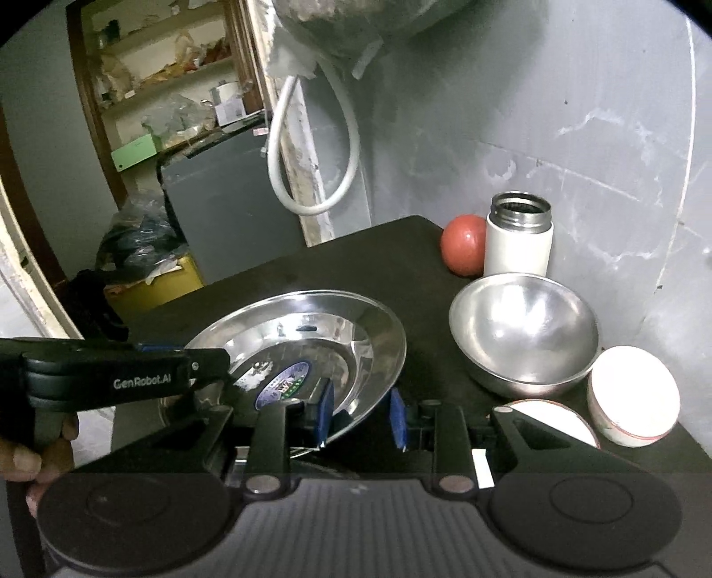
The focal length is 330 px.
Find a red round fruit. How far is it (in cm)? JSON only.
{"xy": [463, 245], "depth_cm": 33.3}
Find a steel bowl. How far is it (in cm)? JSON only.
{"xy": [520, 329], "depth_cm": 25.5}
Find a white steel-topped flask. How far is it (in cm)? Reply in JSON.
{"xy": [518, 240], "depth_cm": 25.8}
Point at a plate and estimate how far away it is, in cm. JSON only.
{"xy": [311, 329], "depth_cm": 22.1}
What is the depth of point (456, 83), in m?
0.300
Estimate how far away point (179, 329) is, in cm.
37.3
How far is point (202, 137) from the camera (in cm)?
143.5
